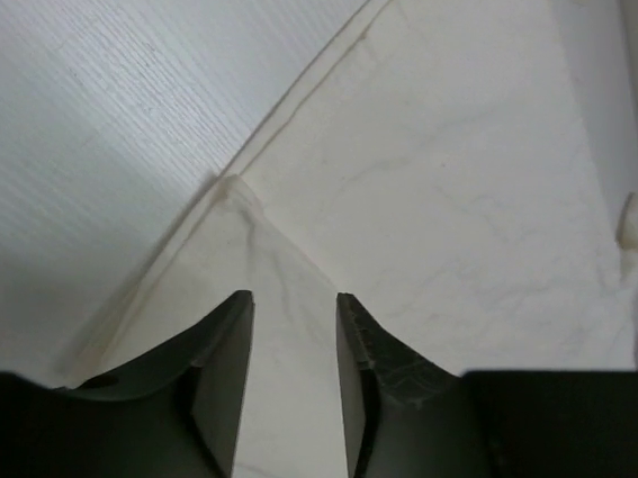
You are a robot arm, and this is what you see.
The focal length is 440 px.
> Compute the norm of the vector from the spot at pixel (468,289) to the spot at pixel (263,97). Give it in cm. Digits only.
22.7
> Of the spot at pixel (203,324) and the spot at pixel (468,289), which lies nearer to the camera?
spot at pixel (203,324)
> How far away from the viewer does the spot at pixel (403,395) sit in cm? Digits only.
6.3
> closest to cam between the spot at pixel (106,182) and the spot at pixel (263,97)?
spot at pixel (106,182)
